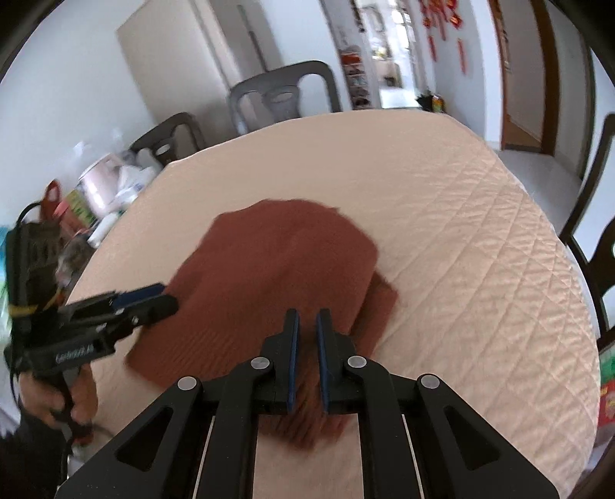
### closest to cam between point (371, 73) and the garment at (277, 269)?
the garment at (277, 269)

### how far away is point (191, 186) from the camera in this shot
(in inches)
The depth is 18.1 inches.

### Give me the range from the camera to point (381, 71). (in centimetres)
It's about 329.4 centimetres away.

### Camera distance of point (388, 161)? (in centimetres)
I'd say 30.4 centimetres.

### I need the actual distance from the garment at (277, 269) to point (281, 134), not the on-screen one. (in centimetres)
My estimate is 46.3 centimetres.

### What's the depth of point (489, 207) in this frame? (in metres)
It's roughly 0.198 metres from the lens.

